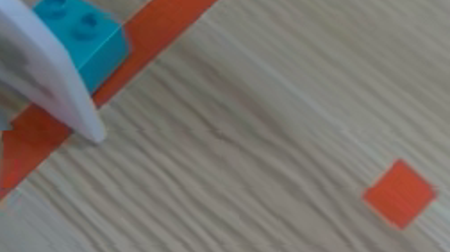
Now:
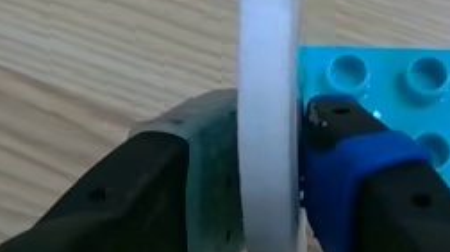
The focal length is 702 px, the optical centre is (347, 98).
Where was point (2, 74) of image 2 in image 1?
out of view
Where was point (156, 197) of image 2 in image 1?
on the gripper
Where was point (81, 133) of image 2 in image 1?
out of view
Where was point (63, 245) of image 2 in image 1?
on the gripper
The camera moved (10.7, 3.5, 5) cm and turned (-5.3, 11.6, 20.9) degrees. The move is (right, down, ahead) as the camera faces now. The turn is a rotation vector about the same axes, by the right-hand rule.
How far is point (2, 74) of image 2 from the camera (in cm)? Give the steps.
Same point in image 1: out of view, so can't triangulate
Depth by eye ≈ 20.0 cm
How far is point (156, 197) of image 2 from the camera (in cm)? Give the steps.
Same point in image 1: it moves with the camera, so can't triangulate
Depth by eye ≈ 9.2 cm
